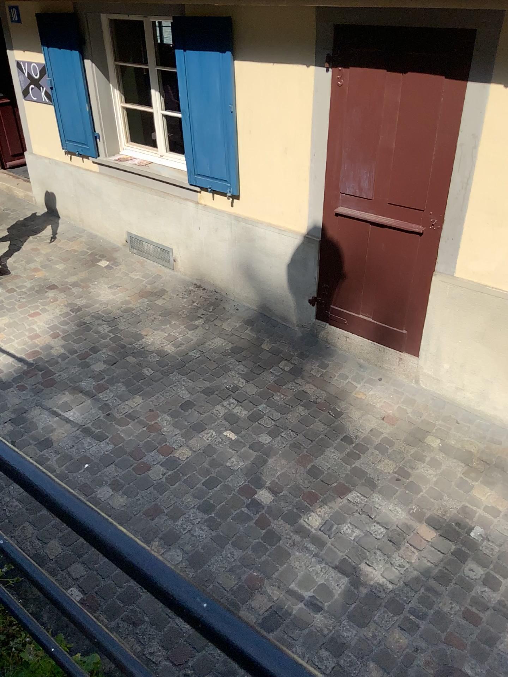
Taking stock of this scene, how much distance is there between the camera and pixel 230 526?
3.19m

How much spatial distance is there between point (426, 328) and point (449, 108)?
1438 mm

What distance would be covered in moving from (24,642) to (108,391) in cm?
265

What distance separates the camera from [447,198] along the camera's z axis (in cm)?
344

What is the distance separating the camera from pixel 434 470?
11.8 ft

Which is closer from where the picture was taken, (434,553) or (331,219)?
(434,553)

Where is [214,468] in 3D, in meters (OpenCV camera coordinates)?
(-0.26, 0.83, 3.56)

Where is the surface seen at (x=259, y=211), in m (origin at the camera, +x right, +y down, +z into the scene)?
(0.03, -1.00, 4.49)

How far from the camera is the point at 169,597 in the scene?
0.58 metres

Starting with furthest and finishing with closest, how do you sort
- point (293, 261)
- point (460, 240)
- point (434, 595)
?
point (293, 261) > point (460, 240) > point (434, 595)

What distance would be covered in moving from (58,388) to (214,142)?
2.22 metres

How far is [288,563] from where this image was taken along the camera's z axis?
9.88 feet

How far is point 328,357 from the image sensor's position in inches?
179

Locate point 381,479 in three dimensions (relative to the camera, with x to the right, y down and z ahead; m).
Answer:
(0.79, 0.89, 3.52)

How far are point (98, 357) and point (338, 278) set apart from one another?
6.48 feet

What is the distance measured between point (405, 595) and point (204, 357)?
2.30 m

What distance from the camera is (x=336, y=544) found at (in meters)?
3.12

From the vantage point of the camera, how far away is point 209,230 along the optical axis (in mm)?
4965

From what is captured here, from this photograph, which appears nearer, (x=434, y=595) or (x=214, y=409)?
(x=434, y=595)

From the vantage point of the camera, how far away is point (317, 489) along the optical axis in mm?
3439

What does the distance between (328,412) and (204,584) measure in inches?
61.8

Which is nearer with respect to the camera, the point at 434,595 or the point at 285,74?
the point at 434,595

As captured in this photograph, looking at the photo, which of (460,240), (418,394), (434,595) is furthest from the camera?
(418,394)
